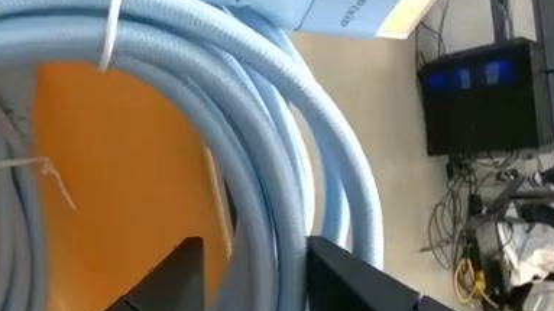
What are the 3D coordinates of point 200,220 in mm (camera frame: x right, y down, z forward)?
(-23, 19, 136)

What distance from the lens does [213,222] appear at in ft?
0.437

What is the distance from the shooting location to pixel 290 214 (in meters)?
0.103

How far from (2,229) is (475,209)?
2723 millimetres

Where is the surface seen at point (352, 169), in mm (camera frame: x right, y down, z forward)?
(17, 4, 112)

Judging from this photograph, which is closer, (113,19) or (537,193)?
(113,19)

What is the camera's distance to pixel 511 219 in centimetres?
263.2

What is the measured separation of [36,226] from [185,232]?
2.28 inches

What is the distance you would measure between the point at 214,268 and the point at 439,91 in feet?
7.817

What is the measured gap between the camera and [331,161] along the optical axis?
0.114 meters

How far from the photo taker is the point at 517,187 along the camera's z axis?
272.6 cm

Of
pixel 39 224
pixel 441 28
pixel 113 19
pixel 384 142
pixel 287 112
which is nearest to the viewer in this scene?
pixel 113 19

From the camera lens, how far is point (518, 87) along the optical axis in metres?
2.156

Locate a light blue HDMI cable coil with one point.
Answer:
[49,70]

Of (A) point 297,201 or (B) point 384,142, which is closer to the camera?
(A) point 297,201

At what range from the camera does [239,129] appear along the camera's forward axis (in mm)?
103

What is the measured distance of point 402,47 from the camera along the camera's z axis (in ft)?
7.654

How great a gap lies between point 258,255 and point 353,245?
0.025 meters
